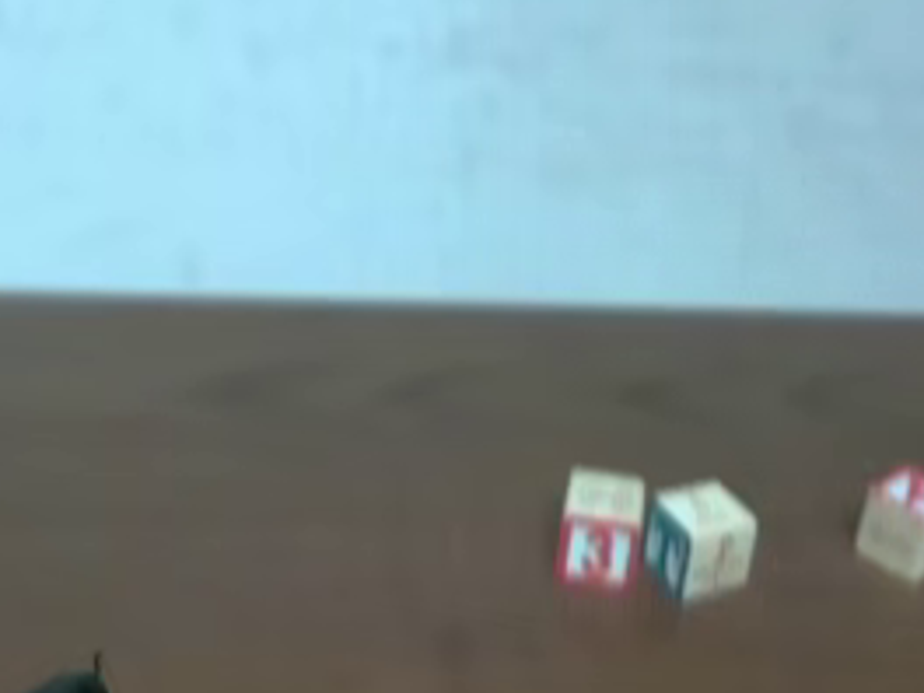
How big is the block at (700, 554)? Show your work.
True size ≈ 4.2 cm
Edges: (700, 484), (700, 596)
Size in pixels = 596 - 484 = 112 px
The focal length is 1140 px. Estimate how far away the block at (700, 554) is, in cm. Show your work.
Depth = focal length × true size / size in pixels = 1140 × 4.2 / 112 = 42.8 cm
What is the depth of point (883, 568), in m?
0.463
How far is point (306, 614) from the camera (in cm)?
40.4
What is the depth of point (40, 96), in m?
0.553
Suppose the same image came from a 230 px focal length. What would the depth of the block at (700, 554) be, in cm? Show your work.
Depth = focal length × true size / size in pixels = 230 × 4.2 / 112 = 8.6 cm
